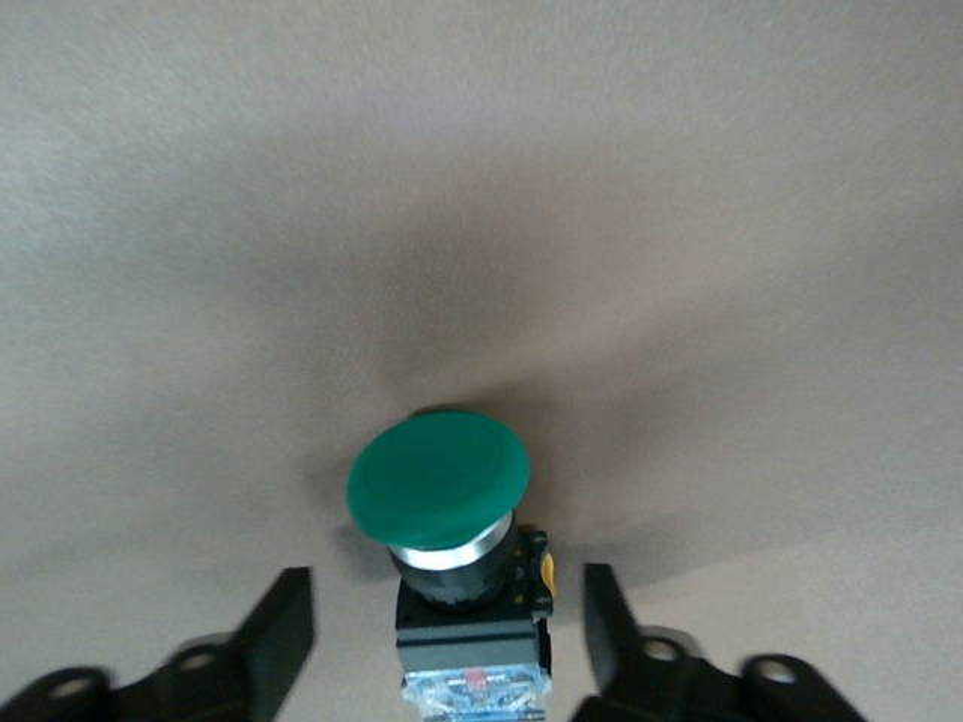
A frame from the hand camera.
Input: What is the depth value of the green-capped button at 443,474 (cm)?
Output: 12.0 cm
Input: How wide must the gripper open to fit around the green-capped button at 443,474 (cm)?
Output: 3.7 cm
